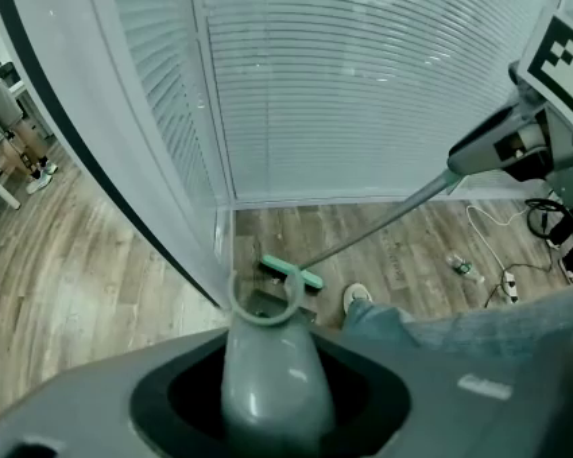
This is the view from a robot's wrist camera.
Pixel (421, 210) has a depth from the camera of 1025mm.
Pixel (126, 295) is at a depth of 644mm.
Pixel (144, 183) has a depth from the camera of 181mm.
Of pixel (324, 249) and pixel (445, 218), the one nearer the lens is pixel (324, 249).
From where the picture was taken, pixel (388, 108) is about 623mm away.
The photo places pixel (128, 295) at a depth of 646mm.
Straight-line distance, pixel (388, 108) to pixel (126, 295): 1211mm.
